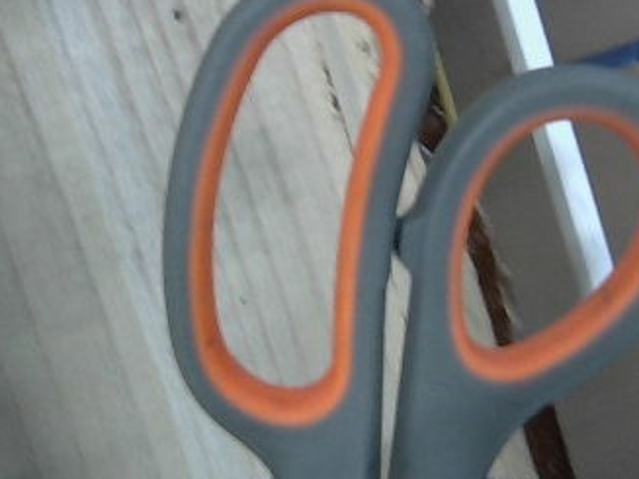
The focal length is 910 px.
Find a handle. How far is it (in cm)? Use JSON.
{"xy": [315, 431], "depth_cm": 13.8}
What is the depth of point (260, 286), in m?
0.274
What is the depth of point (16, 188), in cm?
26.7
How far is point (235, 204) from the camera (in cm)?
27.2
